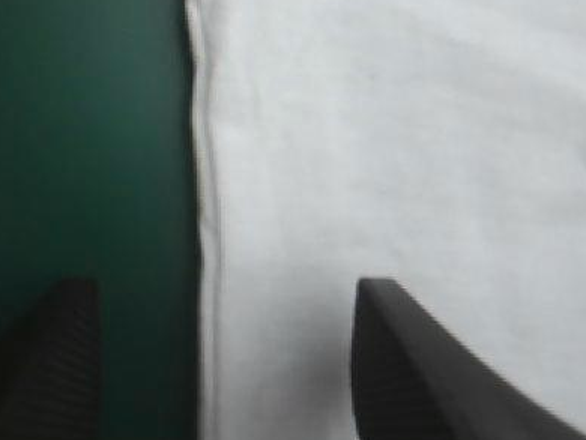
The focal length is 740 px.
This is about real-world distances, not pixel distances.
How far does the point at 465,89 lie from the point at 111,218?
6.6cm

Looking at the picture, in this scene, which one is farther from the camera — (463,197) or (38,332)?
(463,197)

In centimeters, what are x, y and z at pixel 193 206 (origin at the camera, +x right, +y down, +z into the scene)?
(-1.7, -0.2, 12.7)

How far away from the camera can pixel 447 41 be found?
13.3cm

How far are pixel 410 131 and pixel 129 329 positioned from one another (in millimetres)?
59

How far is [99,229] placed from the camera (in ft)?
0.404

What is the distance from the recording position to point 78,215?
0.401 feet

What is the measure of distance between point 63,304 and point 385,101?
64mm

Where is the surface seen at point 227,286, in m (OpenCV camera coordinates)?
(-0.011, 0.011, 0.127)

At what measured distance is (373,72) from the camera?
0.427ft

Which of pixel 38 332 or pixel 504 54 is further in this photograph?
pixel 504 54

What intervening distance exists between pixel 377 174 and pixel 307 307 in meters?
0.025

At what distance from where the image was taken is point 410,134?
0.431 ft

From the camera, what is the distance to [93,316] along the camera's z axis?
0.369 feet

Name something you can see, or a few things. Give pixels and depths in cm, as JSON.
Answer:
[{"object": "cloth", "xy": [456, 83], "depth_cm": 13.4}]

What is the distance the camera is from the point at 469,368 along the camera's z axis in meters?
0.093

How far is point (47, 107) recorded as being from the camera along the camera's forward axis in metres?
0.120
